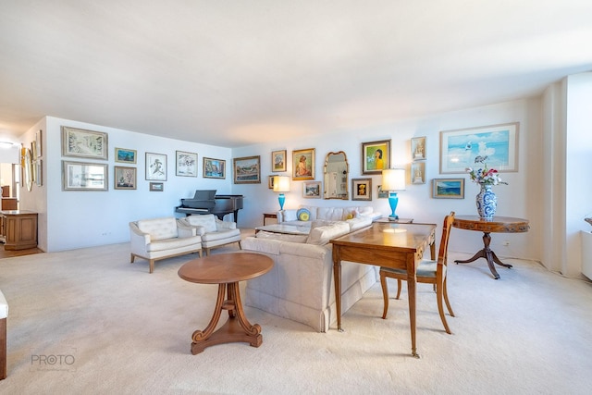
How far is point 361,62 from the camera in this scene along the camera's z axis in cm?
286

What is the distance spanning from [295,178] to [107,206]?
449 centimetres

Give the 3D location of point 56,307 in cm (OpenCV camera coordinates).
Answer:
(-246, 113, 254)

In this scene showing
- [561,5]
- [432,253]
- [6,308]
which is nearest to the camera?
[6,308]

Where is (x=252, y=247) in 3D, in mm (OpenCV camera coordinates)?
(-434, 503, 2494)

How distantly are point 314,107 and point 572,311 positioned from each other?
13.4 feet

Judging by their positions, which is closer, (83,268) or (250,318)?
(250,318)

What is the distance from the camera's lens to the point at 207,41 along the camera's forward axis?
2.44 metres

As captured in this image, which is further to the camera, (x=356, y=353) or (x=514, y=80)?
(x=514, y=80)

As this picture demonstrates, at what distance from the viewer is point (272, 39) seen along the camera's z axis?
241 cm

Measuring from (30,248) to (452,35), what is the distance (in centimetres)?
819

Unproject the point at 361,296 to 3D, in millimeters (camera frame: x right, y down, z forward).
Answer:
(730, 1108, 2770)

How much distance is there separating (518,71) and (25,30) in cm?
534

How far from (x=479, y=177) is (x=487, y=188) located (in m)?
0.21

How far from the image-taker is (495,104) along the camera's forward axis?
4.34 metres

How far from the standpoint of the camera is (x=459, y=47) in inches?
101

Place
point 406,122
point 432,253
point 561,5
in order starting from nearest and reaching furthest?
point 561,5 < point 432,253 < point 406,122

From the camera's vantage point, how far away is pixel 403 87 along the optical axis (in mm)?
3576

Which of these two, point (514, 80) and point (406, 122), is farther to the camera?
point (406, 122)

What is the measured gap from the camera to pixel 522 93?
3893 millimetres

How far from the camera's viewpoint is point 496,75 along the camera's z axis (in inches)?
127

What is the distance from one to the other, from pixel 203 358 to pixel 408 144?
16.4 feet

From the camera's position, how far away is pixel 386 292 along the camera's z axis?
2.28 metres
